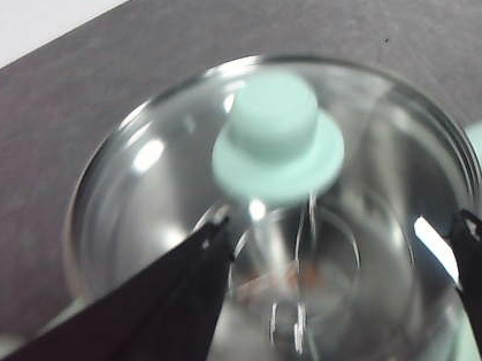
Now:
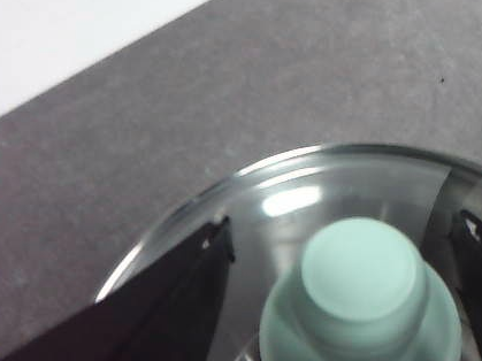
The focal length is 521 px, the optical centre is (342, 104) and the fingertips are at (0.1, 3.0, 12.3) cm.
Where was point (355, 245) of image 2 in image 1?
[273, 94]
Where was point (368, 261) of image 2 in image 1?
[280, 102]
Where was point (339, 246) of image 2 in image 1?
[262, 94]
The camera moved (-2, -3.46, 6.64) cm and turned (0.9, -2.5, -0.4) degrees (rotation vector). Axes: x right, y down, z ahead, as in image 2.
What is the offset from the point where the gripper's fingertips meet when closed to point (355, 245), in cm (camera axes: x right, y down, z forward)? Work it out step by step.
Match in image 1: (273, 94)
Lens distortion: small
With the camera's turn undone = (273, 94) rotated by (-0.9, 2.5, 0.4) degrees = (296, 102)
Shift in y = 102 - 245 = -143 px
Pixels from centre = 102 - 104 = -2 px
Depth = (focal length * move down - pixels from centre * move ahead) / shift = (521 * (-3.46) - (-2) * 6.64) / (-143) = (-1802.66 - (-13.28)) / (-143) = -1789.38 / (-143) = 12.5 cm
Right of the camera = (x - centre x) * depth / focal length = (355 - 342) * 12.5 / 521 = 0.3 cm
Down from the camera = (y - centre y) * depth / focal length = (245 - 104) * 12.5 / 521 = 3.4 cm
Offset = (right, down, depth) - fingertips = (0.3, 3.4, 12.5) - (0.1, 3.0, 12.3) = (0.2, 0.4, 0.2) cm
Between the fingers? yes
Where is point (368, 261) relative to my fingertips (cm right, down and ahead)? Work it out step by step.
Match in image 1: (280, 102)
Lens distortion: small
With the camera's turn undone = (280, 102) rotated by (-0.9, 2.5, 0.4) degrees = (303, 110)
Shift in y = 110 - 261 = -151 px
Pixels from centre = 110 - 104 = 6 px
Depth = (focal length * move down - pixels from centre * move ahead) / shift = (521 * (-3.46) - 6 * 6.64) / (-151) = (-1802.66 - 39.84) / (-151) = -1842.5 / (-151) = 12.2 cm
Right of the camera = (x - centre x) * depth / focal length = (368 - 342) * 12.2 / 521 = 0.6 cm
Down from the camera = (y - centre y) * depth / focal length = (261 - 104) * 12.2 / 521 = 3.7 cm
Offset = (right, down, depth) - fingertips = (0.6, 3.7, 12.2) - (0.1, 3.0, 12.3) = (0.5, 0.7, -0.1) cm
Between the fingers? yes
